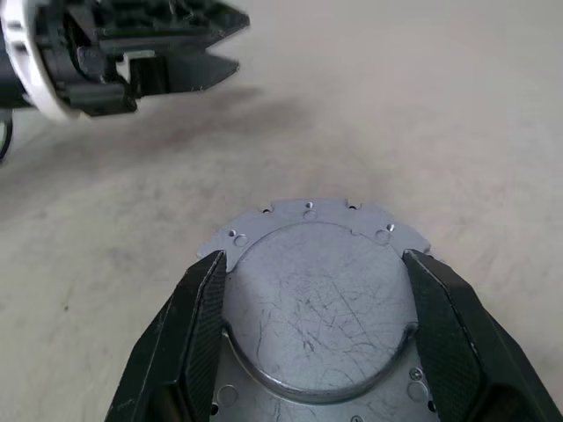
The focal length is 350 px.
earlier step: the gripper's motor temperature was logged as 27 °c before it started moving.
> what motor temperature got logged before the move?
27 °c
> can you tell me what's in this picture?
a scratched grey disc-like part with small holes around its rim sits between two black gripper fingers, with another black mechanical gripper at the top left and a pale surface behind.
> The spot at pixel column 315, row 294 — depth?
10.0 centimetres
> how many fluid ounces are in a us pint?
16 fluid ounces
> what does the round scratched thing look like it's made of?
grey metal, by the look of it
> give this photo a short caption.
a worn round plate between dark gripper fingers over a pale surface.
